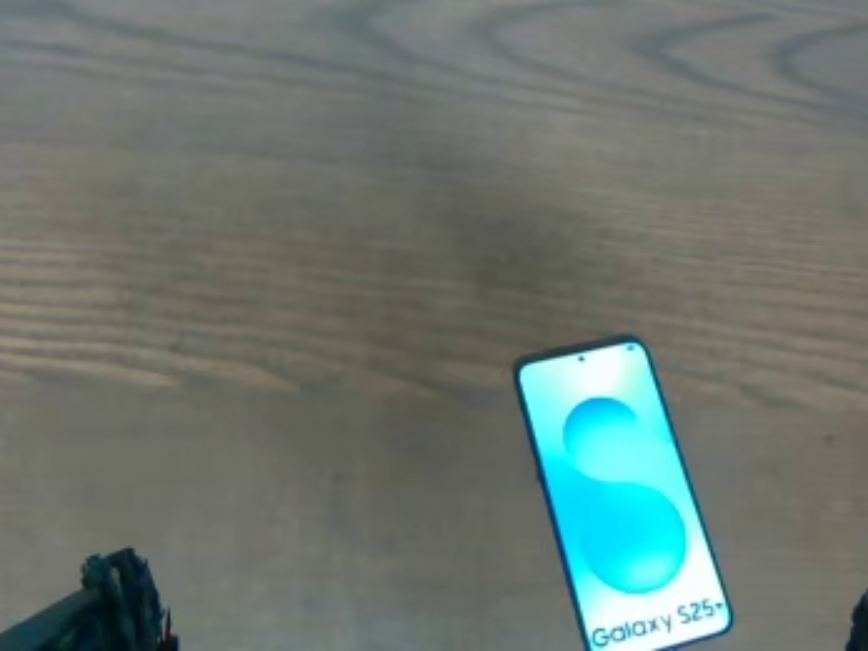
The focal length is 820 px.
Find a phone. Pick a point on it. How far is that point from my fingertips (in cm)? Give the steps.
Where the fingertips would meet: pixel (498, 627), depth ~ 9.5 cm
Phone: pixel (614, 476), depth ~ 42.2 cm
Forward = object depth - fingertip depth = 42.2 - 9.5 = 32.7 cm
Right of the fingertips ~ 5.7 cm
Down from the fingertips ~ 3.7 cm
Total distance = sqrt(forward**2 + right**2 + down**2) = sqrt(32.7**2 + 5.7**2 + 3.7**2) = 33.4 cm
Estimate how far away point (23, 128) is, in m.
0.474
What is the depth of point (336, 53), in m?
0.517
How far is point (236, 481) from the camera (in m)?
0.408
